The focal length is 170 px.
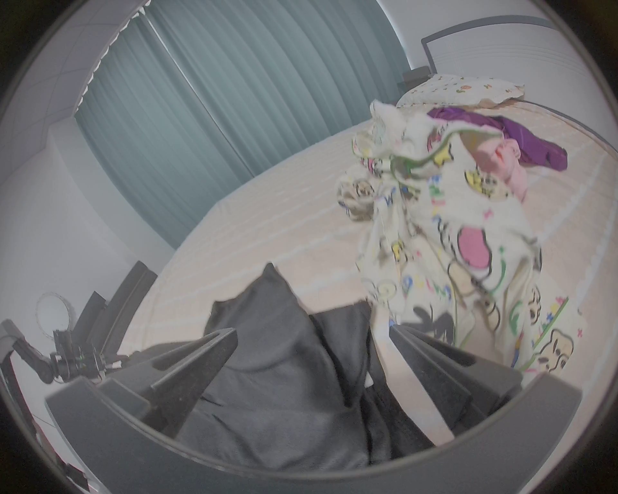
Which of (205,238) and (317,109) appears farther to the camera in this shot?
(317,109)

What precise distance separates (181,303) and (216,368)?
1.253 ft

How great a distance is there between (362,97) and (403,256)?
5.208ft

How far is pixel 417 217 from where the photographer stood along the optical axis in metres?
0.12

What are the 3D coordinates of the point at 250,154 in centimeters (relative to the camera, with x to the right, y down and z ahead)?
(-52.4, -83.6, 133.8)

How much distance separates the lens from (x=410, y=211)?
0.13 metres

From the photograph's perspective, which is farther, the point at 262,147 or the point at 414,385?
the point at 262,147

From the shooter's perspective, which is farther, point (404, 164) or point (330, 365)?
point (404, 164)

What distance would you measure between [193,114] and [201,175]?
603mm

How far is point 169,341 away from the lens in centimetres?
25.5

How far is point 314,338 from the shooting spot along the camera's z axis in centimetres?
13.9

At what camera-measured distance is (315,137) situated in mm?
1261

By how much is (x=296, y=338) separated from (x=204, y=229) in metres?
0.80

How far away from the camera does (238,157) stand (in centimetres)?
135.1

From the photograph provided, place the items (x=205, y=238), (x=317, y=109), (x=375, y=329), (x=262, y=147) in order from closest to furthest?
(x=375, y=329) → (x=205, y=238) → (x=317, y=109) → (x=262, y=147)

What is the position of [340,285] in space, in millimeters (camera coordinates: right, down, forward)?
(36, 43, 183)

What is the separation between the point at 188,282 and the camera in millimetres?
397

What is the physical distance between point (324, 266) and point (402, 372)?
14.6cm

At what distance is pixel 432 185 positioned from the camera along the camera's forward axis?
0.341ft

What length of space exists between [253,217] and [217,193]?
1450 mm

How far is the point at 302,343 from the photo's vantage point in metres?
0.14

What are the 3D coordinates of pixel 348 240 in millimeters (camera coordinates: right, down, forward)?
(55, -9, 228)

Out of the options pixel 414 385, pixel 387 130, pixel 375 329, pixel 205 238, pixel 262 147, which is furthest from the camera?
pixel 262 147
